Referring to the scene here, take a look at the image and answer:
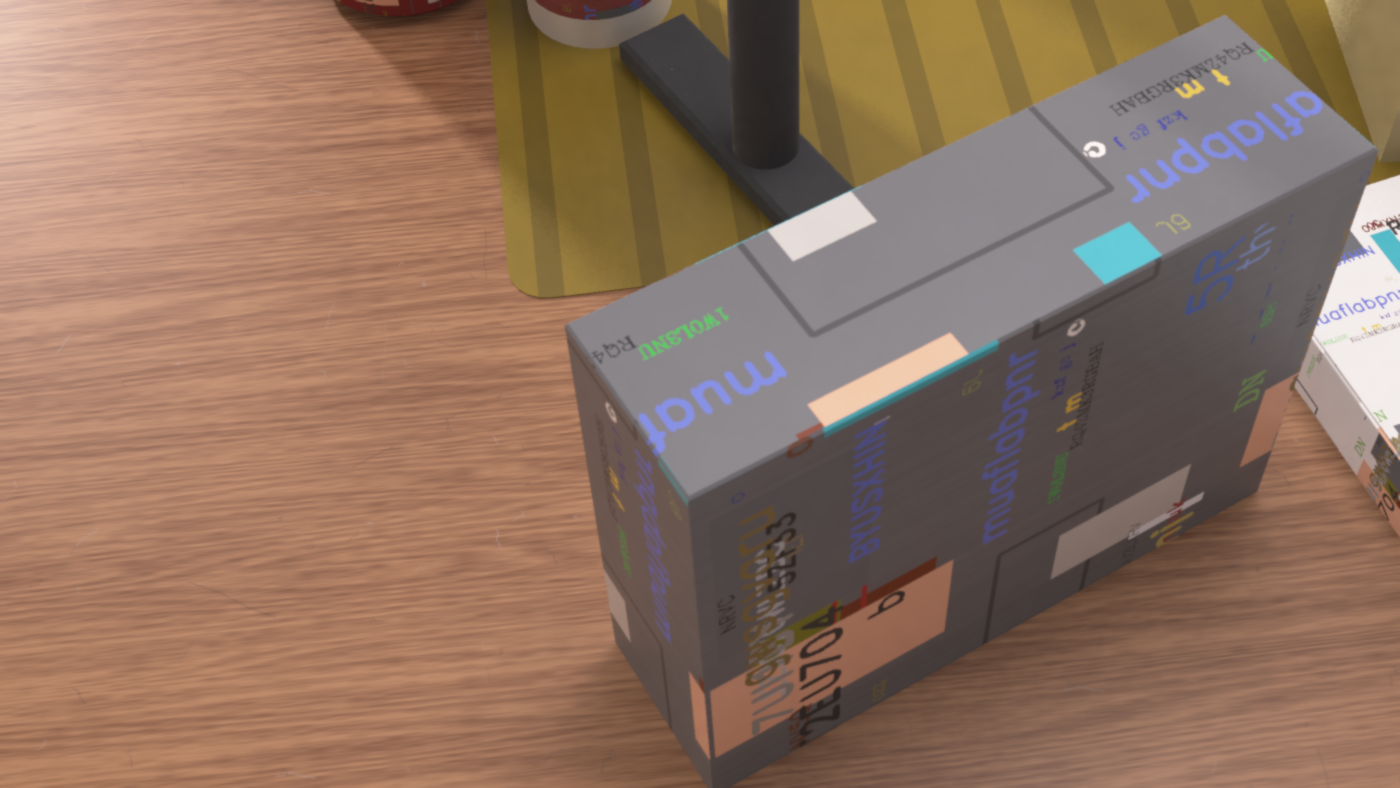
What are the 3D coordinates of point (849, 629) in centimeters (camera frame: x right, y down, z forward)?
(4.1, 6.5, 51.8)

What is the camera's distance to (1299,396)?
629 mm

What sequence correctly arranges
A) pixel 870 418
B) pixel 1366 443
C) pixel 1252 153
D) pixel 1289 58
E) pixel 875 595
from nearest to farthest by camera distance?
pixel 870 418 < pixel 1252 153 < pixel 875 595 < pixel 1366 443 < pixel 1289 58

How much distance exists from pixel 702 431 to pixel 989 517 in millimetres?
115

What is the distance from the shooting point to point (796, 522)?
45.8 centimetres

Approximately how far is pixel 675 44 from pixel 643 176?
6.0 centimetres

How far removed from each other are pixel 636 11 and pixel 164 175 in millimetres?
192

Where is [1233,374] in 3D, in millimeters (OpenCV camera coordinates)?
(151, -6, 531)

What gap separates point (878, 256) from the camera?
46.4cm

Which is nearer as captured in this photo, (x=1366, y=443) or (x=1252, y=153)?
(x=1252, y=153)

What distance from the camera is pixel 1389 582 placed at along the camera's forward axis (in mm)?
585

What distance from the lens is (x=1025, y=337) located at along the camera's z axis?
17.79 inches

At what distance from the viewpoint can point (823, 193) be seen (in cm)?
67.5

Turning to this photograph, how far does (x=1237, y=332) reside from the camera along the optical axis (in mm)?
512

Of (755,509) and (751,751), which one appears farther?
(751,751)

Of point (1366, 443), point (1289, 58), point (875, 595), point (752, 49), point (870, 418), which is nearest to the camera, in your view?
point (870, 418)

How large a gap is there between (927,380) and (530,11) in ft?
1.20

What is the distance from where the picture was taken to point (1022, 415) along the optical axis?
1.576 ft

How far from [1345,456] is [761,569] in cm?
24.5

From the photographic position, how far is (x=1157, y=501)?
568 mm

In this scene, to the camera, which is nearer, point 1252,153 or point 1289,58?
point 1252,153

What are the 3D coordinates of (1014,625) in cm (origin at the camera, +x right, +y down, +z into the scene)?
(9.7, 7.2, 57.9)

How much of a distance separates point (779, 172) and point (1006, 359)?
24.3 cm
